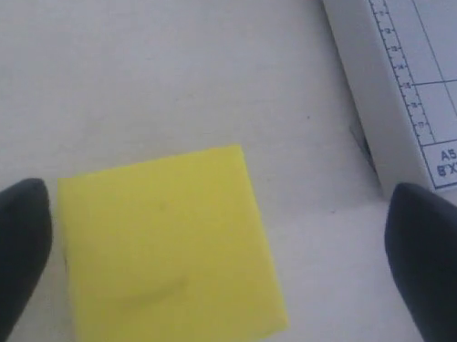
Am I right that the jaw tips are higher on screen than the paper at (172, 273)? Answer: Yes.
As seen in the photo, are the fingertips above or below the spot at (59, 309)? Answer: In the photo, the fingertips are above the spot at (59, 309).
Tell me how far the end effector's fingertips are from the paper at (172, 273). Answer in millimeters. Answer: My estimate: 26mm.
